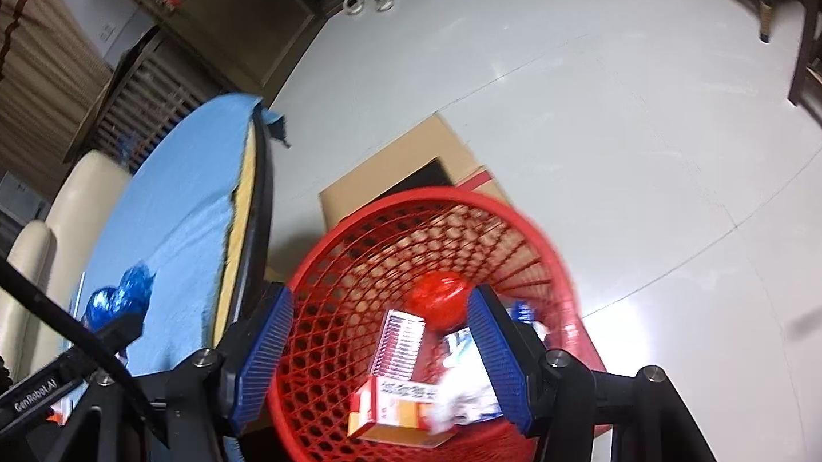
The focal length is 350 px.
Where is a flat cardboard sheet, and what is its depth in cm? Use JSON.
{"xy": [399, 164], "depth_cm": 49.5}
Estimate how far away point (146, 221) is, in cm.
52.6
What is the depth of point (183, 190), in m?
0.463
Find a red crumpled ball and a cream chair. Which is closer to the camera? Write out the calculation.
Red crumpled ball: at (436, 298), depth ≈ 31.0 cm
Cream chair: at (80, 204), depth ≈ 82.9 cm
Comparison: 31.0 < 82.9
Closer: red crumpled ball
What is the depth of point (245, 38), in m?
1.902
